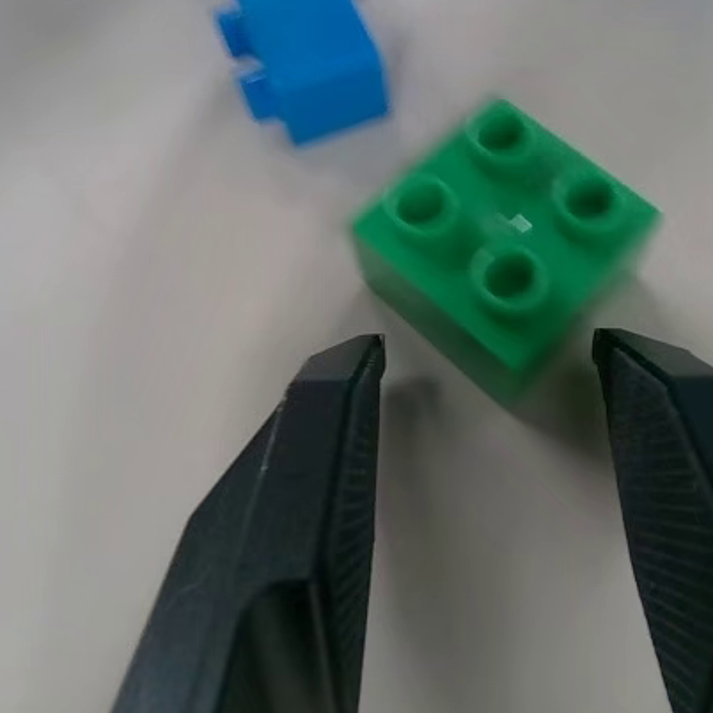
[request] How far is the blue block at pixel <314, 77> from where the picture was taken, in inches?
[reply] Roughly 4.4 in.
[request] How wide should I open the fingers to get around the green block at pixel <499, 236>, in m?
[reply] Around 0.030 m, I'd say.
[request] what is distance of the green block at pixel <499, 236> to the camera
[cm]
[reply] Roughly 9.3 cm from the viewpoint.
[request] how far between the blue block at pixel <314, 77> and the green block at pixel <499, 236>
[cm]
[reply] That's roughly 4.4 cm.
